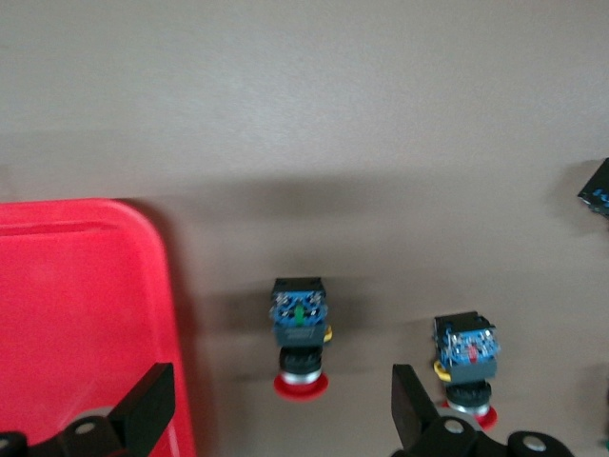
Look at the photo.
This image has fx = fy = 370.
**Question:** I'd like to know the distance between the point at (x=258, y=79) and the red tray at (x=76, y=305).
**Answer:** 7.7 inches.

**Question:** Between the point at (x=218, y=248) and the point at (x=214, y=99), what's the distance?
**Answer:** 3.8 inches.

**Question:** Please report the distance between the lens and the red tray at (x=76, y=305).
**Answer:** 9.9 inches.

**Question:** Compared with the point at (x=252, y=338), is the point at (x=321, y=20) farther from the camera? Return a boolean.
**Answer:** False

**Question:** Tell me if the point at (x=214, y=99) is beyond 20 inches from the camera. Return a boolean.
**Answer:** False

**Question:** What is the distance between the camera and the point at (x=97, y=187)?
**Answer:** 9.4 inches.

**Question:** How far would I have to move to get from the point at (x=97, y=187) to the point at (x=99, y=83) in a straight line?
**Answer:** 2.5 inches.

